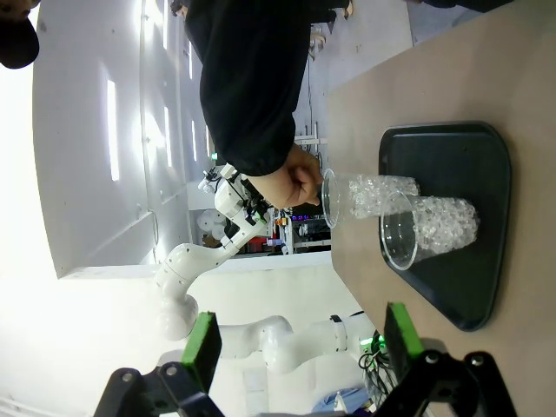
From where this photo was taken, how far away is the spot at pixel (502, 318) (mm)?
296

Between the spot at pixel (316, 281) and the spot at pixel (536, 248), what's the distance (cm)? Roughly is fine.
88

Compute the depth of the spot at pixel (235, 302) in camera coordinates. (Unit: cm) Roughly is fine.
109

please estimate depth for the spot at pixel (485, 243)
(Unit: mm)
322

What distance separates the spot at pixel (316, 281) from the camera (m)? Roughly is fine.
1.10

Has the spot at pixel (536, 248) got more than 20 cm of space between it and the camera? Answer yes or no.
Yes.

